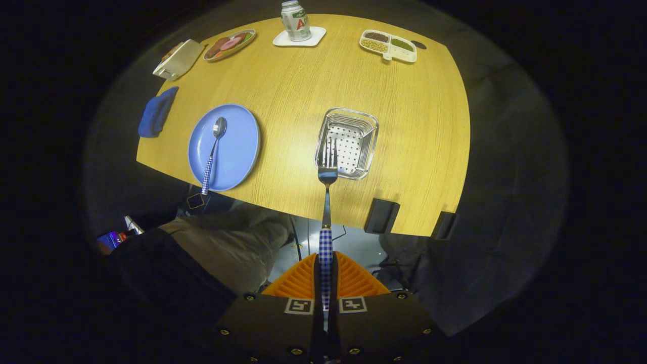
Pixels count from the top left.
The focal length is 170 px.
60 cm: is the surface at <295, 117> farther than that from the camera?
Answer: no
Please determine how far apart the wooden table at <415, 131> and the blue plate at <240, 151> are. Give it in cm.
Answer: That's roughly 37.6 cm.
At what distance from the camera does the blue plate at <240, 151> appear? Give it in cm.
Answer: That's 31.0 cm.
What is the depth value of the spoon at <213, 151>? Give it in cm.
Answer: It's roughly 29.8 cm from the lens.
